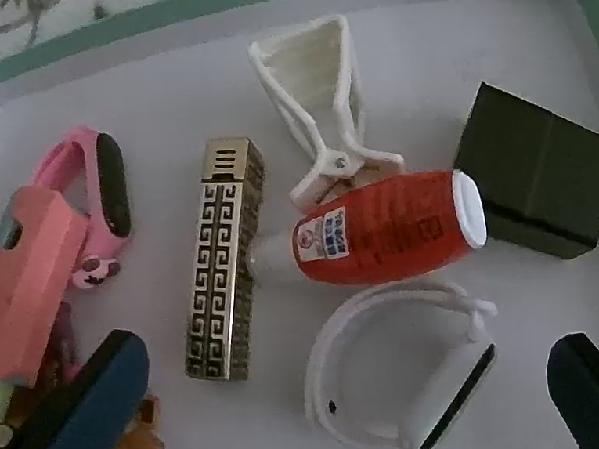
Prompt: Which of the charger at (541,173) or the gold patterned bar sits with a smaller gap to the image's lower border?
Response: the gold patterned bar

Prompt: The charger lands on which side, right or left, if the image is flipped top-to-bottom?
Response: right

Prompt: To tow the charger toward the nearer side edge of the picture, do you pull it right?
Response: yes

